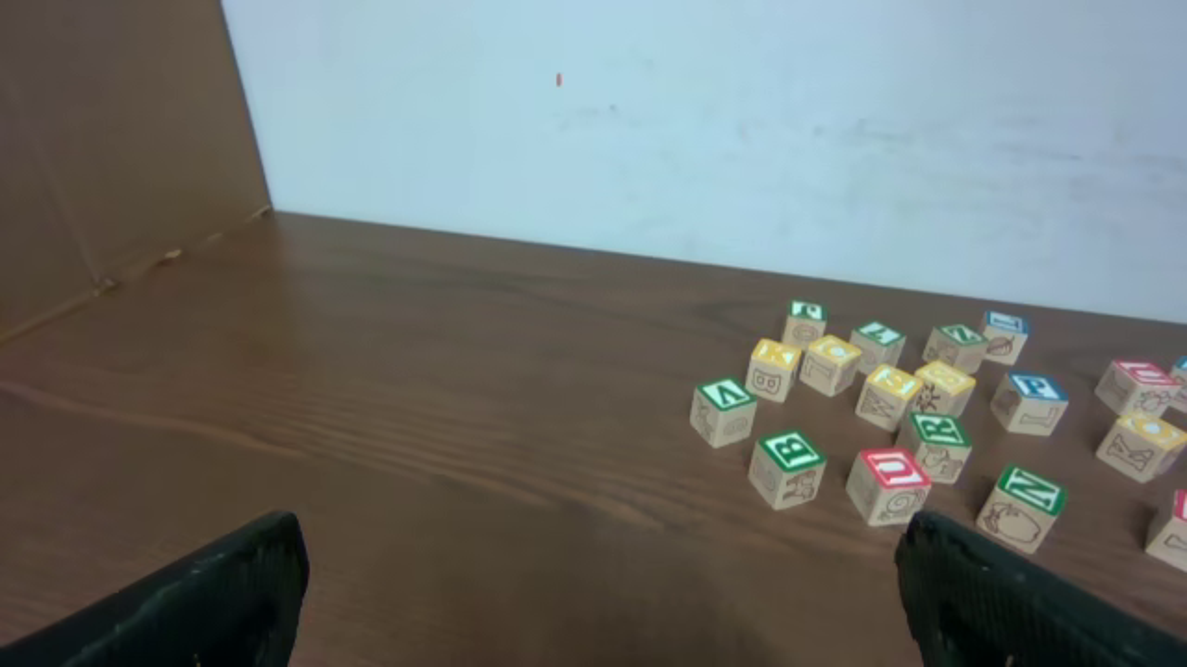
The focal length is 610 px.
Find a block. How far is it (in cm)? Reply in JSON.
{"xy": [789, 462], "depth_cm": 33.7}
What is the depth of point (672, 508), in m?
0.345
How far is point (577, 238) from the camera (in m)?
0.641
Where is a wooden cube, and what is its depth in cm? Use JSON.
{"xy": [887, 484], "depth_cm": 32.5}
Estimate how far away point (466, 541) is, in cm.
32.0
